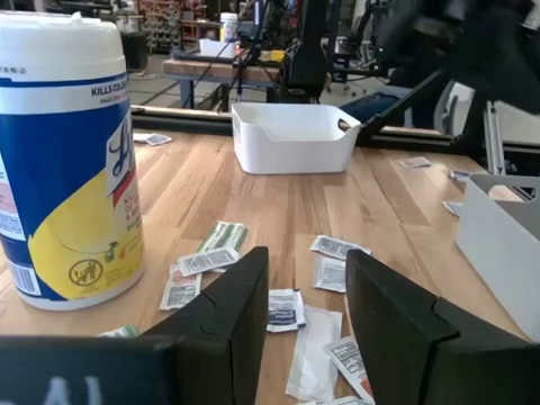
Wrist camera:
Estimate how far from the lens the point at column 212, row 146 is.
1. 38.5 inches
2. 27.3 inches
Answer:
2. 27.3 inches
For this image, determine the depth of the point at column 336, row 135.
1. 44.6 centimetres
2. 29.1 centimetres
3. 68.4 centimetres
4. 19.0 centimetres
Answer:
3. 68.4 centimetres
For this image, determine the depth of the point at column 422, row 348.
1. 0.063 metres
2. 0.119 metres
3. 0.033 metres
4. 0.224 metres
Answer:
1. 0.063 metres
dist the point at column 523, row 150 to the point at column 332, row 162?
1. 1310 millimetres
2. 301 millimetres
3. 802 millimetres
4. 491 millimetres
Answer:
4. 491 millimetres
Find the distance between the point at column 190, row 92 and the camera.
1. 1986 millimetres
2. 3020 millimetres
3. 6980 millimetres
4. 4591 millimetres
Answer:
1. 1986 millimetres
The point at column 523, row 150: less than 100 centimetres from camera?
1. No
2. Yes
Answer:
2. Yes
